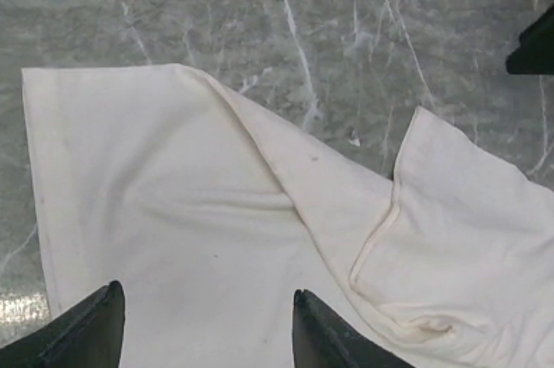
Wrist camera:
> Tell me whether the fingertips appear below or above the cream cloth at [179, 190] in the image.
Below
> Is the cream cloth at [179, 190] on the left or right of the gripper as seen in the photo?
Left
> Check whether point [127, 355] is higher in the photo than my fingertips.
No
